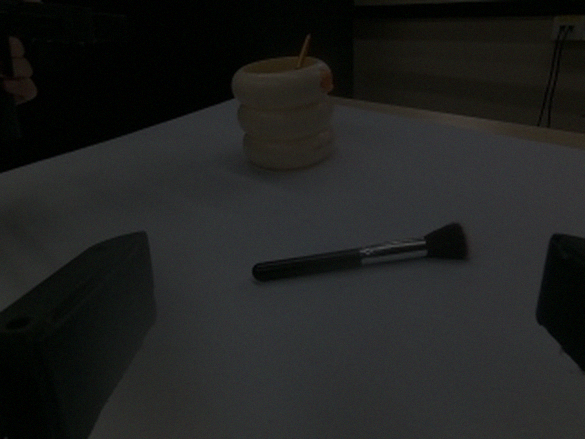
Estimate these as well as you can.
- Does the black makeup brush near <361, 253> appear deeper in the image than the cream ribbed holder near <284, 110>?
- no
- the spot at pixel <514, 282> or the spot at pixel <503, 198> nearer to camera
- the spot at pixel <514, 282>
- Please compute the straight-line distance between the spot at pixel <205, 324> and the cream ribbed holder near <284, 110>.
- roughly 0.223m
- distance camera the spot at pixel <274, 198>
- roughly 0.369m
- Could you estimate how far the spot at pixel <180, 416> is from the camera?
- roughly 0.194m
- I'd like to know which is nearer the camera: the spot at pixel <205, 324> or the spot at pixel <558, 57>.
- the spot at pixel <205, 324>
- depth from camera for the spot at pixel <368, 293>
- roughly 0.248m
